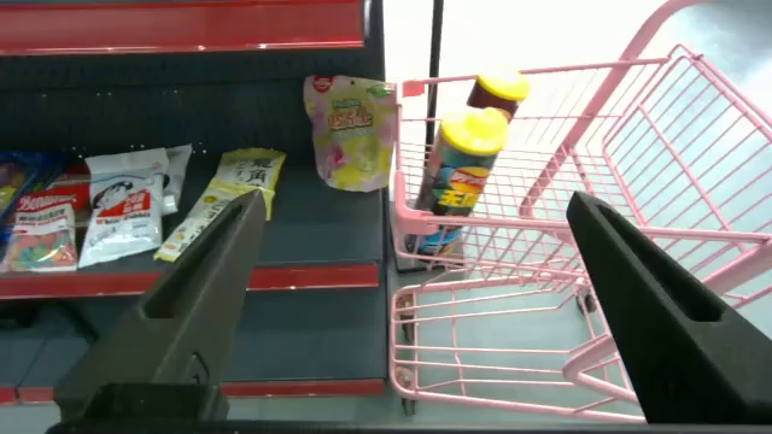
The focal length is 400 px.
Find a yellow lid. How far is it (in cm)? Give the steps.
Pixel: (475, 128)
Edges: (440, 131), (507, 131)
Apparent size = 507 − 440 = 67 px
Actual size ≈ 6.4 cm
Distance from the camera = focal length × actual size / apparent size = 400 × 6.4 / 67 = 38.2 cm
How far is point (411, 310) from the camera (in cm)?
100.8
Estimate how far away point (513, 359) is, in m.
1.07
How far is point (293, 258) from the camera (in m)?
0.65
